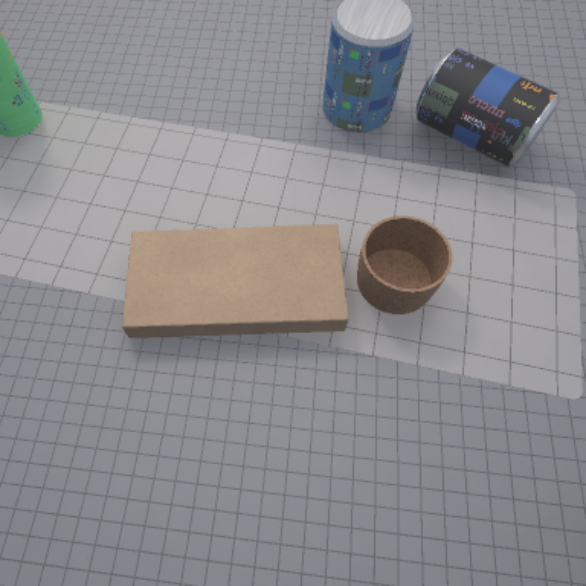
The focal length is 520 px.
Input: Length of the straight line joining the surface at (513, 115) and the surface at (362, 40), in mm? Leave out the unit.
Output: 151
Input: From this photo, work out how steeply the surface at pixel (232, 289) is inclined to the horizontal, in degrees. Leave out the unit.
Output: 0
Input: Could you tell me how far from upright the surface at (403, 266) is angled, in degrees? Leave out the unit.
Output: 90
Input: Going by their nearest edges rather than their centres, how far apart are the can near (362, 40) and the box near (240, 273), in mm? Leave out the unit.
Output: 132
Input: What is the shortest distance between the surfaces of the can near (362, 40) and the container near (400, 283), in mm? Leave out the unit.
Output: 139
